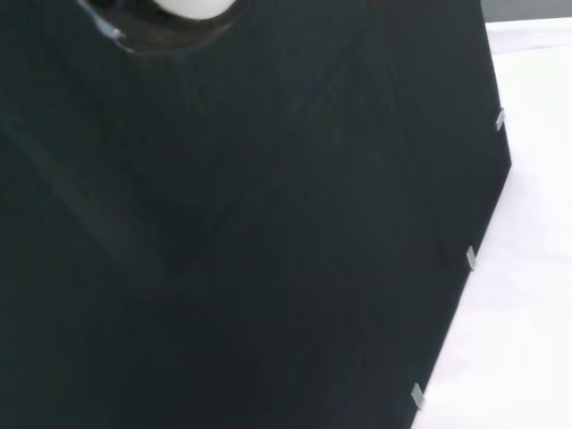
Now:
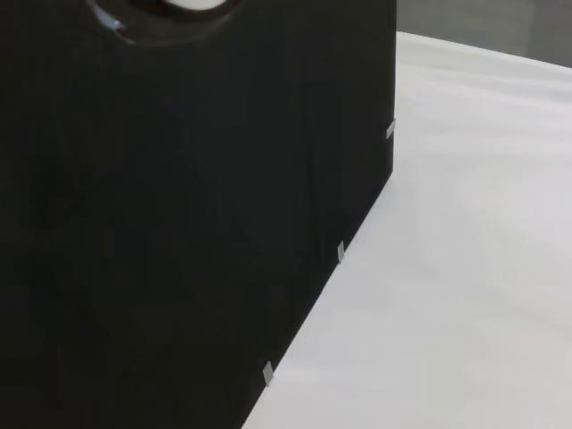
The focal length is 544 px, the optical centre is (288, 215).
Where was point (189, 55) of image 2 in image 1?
[277, 83]
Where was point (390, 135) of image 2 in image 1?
[500, 126]
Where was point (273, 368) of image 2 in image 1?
[422, 390]
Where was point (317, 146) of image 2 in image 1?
[423, 150]
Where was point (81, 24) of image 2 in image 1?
[173, 73]
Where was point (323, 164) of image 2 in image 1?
[432, 168]
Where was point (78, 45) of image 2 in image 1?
[173, 93]
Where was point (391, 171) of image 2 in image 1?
[510, 164]
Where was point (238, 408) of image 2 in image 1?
out of view
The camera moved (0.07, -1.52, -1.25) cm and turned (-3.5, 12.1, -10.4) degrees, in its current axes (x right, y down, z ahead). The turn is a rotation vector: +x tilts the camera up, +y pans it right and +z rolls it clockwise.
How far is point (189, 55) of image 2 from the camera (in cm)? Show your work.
Match in image 1: (277, 83)
Lens distortion: small
Corrected for the turn = (277, 83) rotated by (3.5, -12.1, 10.4) degrees = (188, 33)
Parallax in y = 33 - 55 = -22 px
Pixels from centre = 33 - 215 = -182 px
Depth = (focal length · move down - pixels from centre · move ahead) / parallax = (544 · (-1.52) - (-182) · (-1.25)) / (-22) = (-826.88 - 227.5) / (-22) = -1054.38 / (-22) = 47.9 cm
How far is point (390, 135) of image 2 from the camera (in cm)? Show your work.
Match in image 1: (500, 126)
Lens distortion: small
Corrected for the turn = (500, 126) rotated by (3.5, -12.1, 10.4) degrees = (393, 126)
Parallax in y = 126 - 135 = -9 px, too small to triangulate
Depth ≈ 107.3 cm
